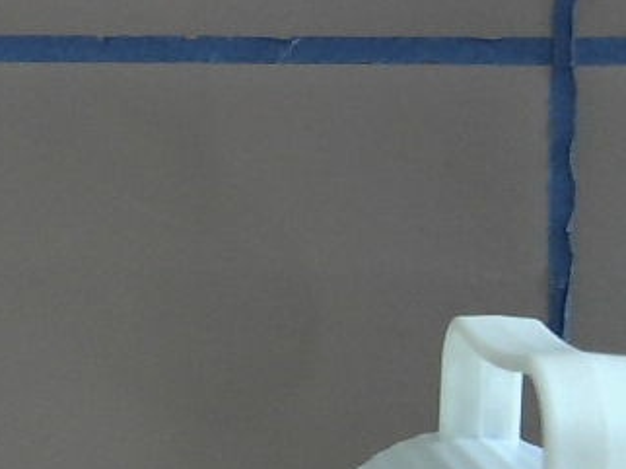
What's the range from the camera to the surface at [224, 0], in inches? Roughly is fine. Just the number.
13
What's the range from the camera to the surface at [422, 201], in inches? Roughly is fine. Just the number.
13
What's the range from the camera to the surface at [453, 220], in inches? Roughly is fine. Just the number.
13
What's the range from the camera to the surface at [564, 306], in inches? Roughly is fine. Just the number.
13
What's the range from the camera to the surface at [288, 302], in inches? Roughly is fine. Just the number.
13
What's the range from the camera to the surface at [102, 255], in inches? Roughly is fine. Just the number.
13
